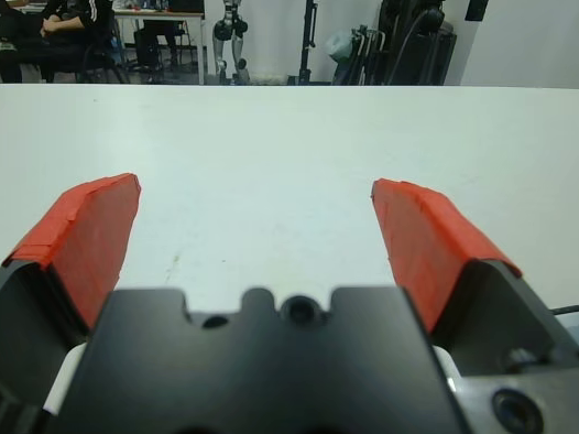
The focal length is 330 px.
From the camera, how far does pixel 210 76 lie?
341.6 centimetres

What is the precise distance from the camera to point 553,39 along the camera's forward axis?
244.3 cm

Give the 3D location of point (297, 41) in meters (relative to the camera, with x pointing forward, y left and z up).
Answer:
(3.227, -0.077, 1.703)

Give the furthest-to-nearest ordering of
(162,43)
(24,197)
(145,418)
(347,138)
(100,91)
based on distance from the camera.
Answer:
(162,43)
(100,91)
(347,138)
(24,197)
(145,418)

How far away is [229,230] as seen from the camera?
226 mm

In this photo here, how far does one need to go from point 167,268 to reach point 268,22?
138.65 inches

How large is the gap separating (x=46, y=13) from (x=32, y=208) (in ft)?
9.750

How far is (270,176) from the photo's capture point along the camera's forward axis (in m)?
0.302

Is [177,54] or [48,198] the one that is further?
[177,54]

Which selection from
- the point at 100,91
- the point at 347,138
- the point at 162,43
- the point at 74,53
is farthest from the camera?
the point at 162,43

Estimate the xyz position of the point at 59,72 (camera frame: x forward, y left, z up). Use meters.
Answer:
(2.259, 1.673, 1.059)

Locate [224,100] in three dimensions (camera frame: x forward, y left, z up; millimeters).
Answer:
(524, 105, 187)

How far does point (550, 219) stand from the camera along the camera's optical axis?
0.279 meters

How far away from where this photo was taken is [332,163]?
1.120 ft

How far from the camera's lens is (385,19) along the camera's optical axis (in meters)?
2.333

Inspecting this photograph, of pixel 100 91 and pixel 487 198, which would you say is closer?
pixel 487 198

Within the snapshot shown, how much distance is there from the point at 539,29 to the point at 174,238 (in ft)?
10.343

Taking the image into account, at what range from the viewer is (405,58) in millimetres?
2050

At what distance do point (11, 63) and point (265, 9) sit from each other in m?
2.162

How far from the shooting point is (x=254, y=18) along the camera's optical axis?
314.2cm

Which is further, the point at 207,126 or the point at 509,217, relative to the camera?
the point at 207,126

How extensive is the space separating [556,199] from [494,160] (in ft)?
0.269

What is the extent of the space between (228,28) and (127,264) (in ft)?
10.919
